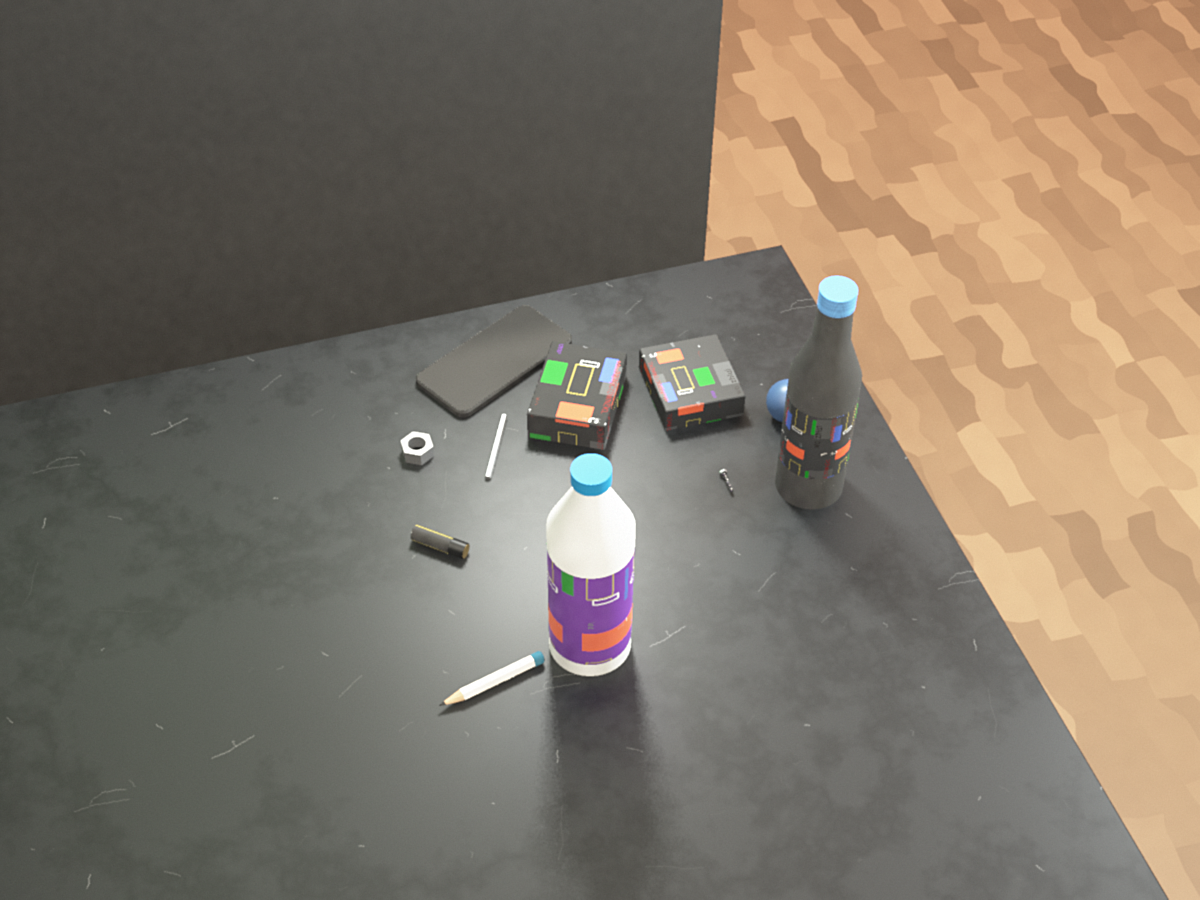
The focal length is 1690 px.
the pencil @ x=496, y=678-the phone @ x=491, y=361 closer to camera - The pencil
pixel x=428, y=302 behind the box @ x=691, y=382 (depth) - 0.39 metres
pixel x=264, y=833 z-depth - 1.25 metres
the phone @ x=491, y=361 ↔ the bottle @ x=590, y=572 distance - 0.38 metres
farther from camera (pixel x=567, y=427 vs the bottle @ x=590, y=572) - Pixel x=567, y=427
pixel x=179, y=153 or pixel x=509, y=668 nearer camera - Pixel x=509, y=668
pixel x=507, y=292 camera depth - 1.95 metres
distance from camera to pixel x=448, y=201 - 1.83 metres
